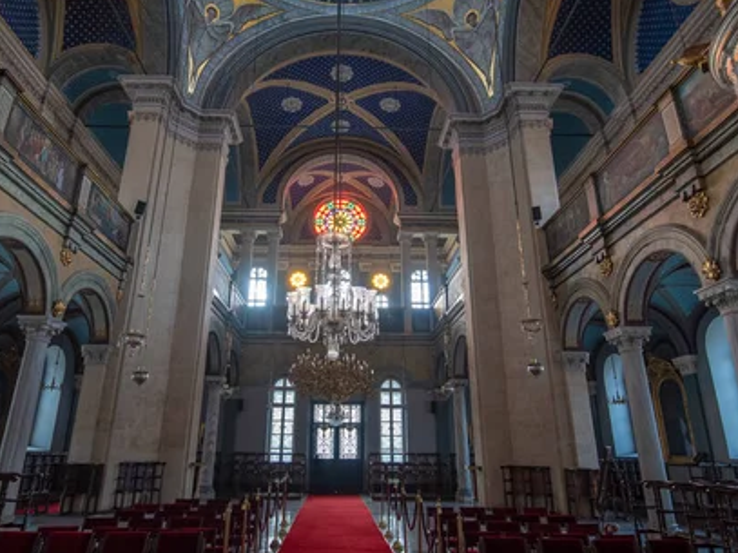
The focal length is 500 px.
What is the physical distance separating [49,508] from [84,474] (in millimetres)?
3421

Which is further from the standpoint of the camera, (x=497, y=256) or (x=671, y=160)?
(x=497, y=256)

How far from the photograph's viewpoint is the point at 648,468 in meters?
7.45

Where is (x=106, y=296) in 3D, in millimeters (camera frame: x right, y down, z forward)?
(-5046, 390, 9377)

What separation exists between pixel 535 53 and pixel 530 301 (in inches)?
234

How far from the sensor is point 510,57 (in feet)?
39.7

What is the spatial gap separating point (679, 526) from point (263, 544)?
615 centimetres

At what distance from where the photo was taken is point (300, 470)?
1624 cm

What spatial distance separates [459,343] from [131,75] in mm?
11319

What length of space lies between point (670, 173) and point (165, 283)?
936 centimetres

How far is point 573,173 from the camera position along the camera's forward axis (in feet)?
47.4

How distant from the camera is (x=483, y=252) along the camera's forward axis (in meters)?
11.6

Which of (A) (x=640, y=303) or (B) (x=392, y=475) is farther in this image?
(B) (x=392, y=475)

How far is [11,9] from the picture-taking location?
10.2m

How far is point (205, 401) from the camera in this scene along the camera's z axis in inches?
604

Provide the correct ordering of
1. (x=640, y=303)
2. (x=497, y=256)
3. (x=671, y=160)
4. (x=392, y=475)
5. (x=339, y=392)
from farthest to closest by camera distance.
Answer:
(x=392, y=475) > (x=497, y=256) > (x=339, y=392) > (x=640, y=303) > (x=671, y=160)

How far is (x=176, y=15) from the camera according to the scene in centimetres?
1162

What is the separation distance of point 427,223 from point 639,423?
37.9ft

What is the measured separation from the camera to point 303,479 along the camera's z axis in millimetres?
16236

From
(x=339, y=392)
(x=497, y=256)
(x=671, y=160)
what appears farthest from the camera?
(x=497, y=256)

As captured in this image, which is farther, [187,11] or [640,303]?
[187,11]

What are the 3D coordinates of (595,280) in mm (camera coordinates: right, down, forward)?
(3845, 74, 8694)

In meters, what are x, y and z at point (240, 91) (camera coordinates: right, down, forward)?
(-3.41, -4.85, 13.21)
